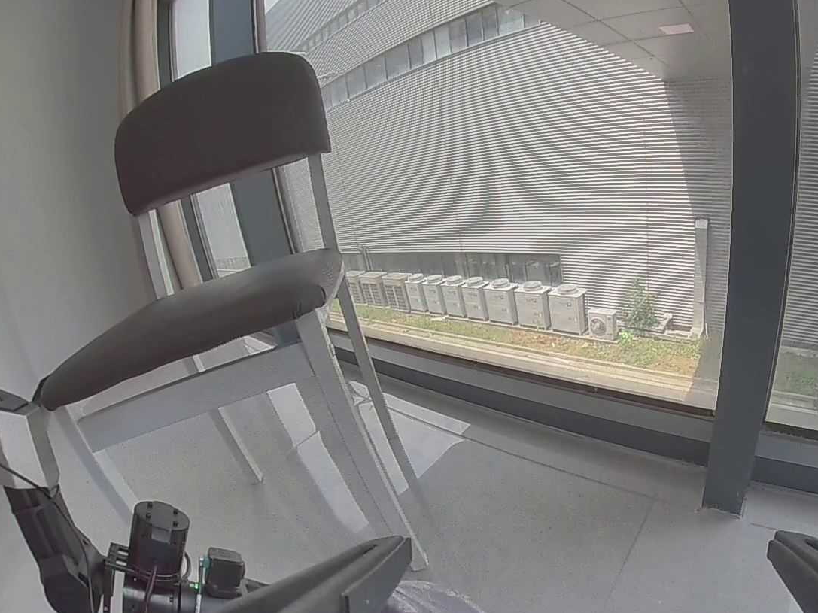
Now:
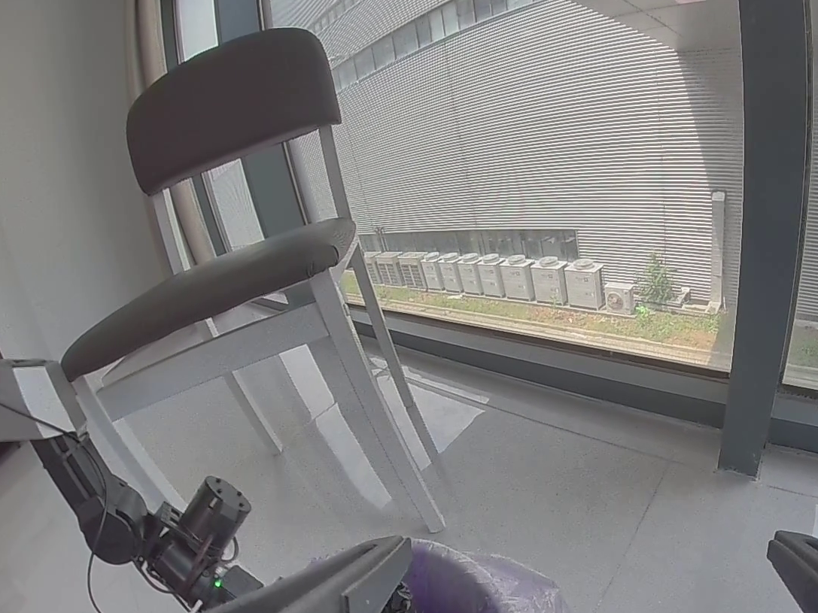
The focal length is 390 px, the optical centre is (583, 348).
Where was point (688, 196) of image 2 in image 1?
[671, 223]
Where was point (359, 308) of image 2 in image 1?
[341, 333]
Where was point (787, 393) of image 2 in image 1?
[771, 431]
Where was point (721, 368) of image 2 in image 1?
[705, 400]
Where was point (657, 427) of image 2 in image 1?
[641, 457]
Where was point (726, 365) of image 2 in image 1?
[711, 394]
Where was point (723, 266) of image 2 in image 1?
[706, 293]
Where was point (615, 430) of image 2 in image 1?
[598, 460]
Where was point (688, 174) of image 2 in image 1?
[671, 201]
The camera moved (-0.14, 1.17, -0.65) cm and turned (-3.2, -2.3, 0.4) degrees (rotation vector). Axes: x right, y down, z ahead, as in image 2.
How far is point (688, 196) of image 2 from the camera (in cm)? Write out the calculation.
Match in image 1: (671, 223)
Lens distortion: too large to triangulate
Estimated depth ≈ 56.4 cm
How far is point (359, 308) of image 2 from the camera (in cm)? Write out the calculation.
Match in image 1: (341, 333)
Lens distortion: too large to triangulate
Estimated depth ≈ 123.5 cm
